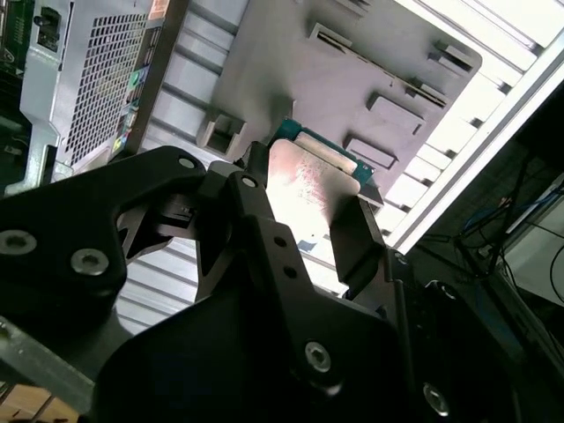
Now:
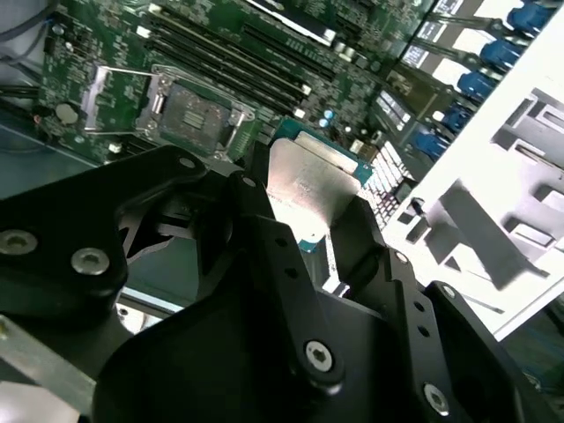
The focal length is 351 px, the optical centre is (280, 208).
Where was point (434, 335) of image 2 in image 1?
on the gripper
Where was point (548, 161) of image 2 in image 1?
[372, 61]
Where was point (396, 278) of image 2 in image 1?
on the gripper
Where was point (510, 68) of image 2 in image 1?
out of view
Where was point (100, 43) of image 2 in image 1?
out of view
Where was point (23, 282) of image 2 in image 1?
on the gripper
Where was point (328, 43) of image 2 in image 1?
out of view
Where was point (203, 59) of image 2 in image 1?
out of view
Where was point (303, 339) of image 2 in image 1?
on the gripper
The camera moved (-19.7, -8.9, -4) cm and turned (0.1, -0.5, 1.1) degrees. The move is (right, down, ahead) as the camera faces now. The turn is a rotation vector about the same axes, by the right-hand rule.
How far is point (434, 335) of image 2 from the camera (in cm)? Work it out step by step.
Match in image 1: it moves with the camera, so can't triangulate
Depth: about 8.6 cm
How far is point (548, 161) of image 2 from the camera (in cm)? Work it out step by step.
Match in image 1: (372, 61)
Lens distortion: small
With the camera's turn undone = (372, 61) rotated by (-0.1, 0.5, -1.1) degrees = (372, 60)
Shift in x = 372 - 548 = -176 px
Pixels from centre = 372 - 280 = 92 px
Depth = (focal length * move right - pixels from centre * move ahead) / shift = (351 * (-19.7) - 92 * (-4)) / (-176) = (-6914.7 - (-368)) / (-176) = -6546.7 / (-176) = 37.2 cm
